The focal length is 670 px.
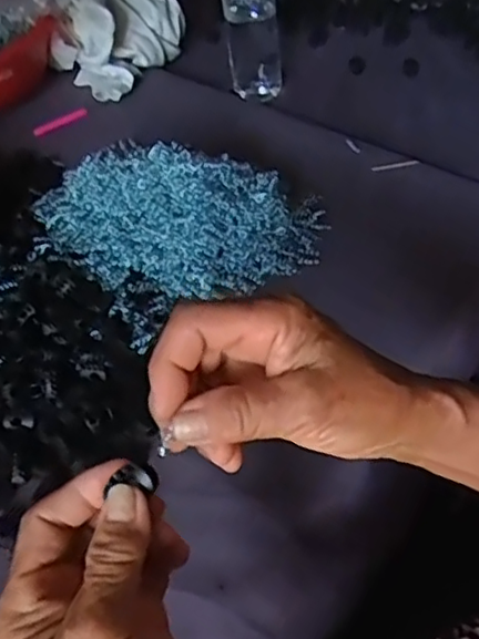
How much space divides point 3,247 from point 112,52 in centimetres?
35.7

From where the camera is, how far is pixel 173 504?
1.338 ft

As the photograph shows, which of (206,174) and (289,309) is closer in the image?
(289,309)

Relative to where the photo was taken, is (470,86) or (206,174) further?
(470,86)

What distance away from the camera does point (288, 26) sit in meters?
0.88

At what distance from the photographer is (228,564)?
0.41 m

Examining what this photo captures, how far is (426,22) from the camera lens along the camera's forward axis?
2.918 ft

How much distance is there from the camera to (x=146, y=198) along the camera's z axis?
1.841 ft

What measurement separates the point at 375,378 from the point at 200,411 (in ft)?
0.24

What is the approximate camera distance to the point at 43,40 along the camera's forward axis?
2.536 feet

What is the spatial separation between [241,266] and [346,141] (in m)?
0.21

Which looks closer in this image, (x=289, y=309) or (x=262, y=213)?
(x=289, y=309)

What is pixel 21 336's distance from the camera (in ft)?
1.63

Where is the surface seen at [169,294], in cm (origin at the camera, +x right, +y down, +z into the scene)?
(-5.7, -2.1, 54.6)

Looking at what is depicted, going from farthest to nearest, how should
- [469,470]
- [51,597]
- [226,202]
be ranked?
[226,202]
[469,470]
[51,597]

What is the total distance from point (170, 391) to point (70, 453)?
209 mm

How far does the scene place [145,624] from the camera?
269 mm

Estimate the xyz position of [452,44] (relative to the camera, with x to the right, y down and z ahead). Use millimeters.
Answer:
(280, -360, 855)

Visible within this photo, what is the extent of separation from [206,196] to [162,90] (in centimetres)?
27.9

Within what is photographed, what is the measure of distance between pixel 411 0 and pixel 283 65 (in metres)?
0.24

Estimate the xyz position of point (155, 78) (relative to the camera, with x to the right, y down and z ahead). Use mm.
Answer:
(-99, -287, 791)

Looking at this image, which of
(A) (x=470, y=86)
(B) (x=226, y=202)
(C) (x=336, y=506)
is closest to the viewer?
(C) (x=336, y=506)

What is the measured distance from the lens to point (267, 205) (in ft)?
1.86
